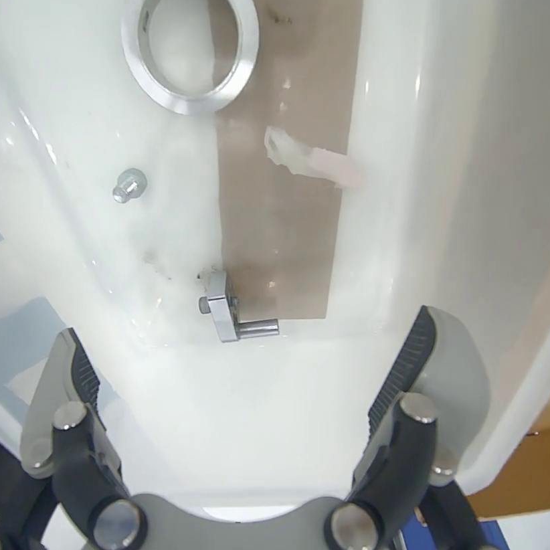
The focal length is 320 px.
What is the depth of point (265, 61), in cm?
12.6
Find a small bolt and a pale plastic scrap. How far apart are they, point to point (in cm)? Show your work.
Small bolt: pixel (127, 185), depth: about 14.7 cm
Pale plastic scrap: pixel (308, 164), depth: about 15.0 cm
Difference in the image plane: about 8.4 cm
Depth difference = 15.0 - 14.7 = 0.3 cm
Total distance = sqrt(difference in the image plane^2 + depth difference^2) = sqrt(8.4^2 + 0.3^2) = 8.4 cm
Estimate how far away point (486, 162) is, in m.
0.138
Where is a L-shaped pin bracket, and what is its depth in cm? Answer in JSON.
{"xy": [226, 316], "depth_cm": 17.4}
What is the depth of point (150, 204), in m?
0.163
